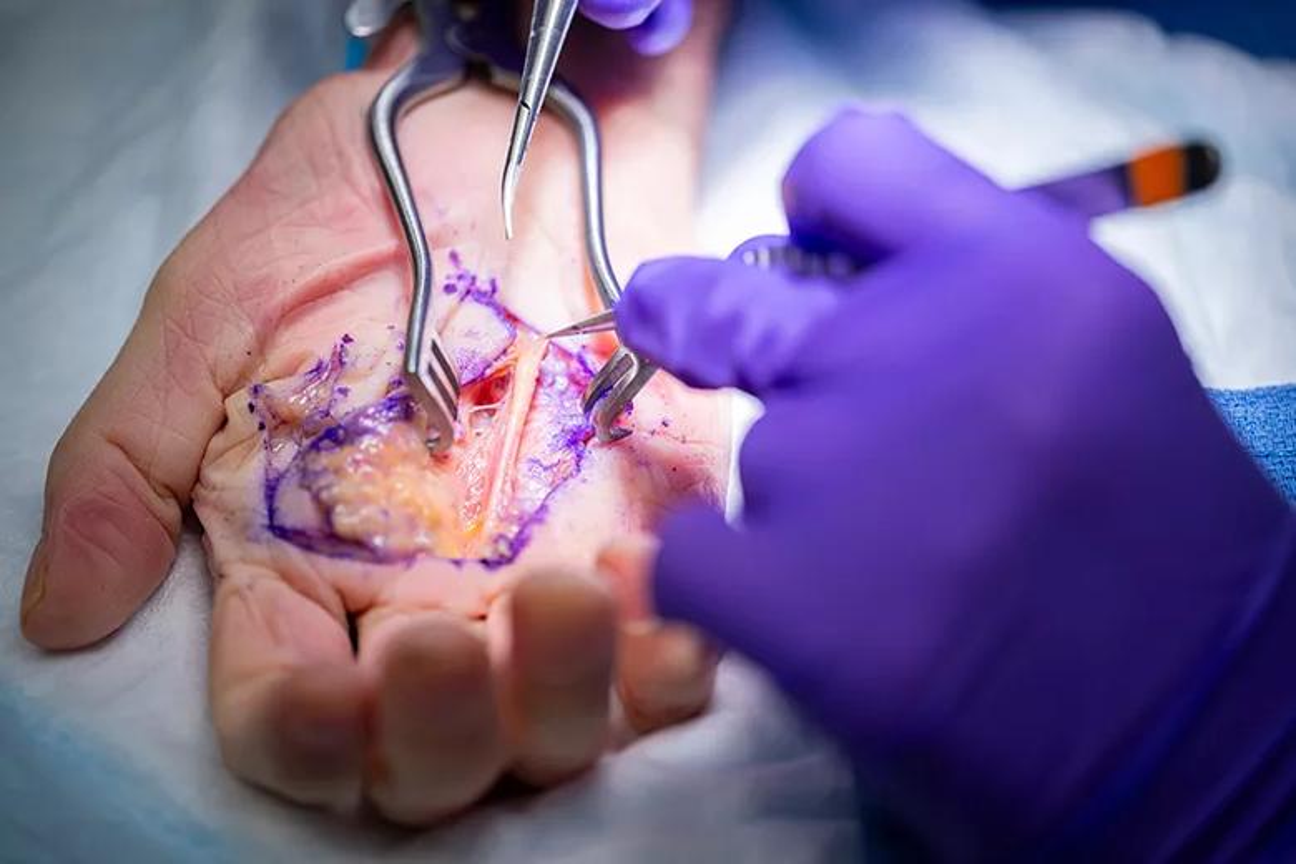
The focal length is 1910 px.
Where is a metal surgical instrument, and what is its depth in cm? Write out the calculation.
Location: (831, 265)
Edge pixels: (547, 334), (1215, 150)
Apparent size = sqrt((1215 - 547)^2 + (334 - 150)^2) = 693 px
True size ≈ 13.5 cm
Depth = focal length * true size / apparent size = 1910 * 13.5 / 693 = 37.2 cm
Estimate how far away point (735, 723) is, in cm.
40.7
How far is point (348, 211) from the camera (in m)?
0.471
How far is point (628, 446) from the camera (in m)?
0.438
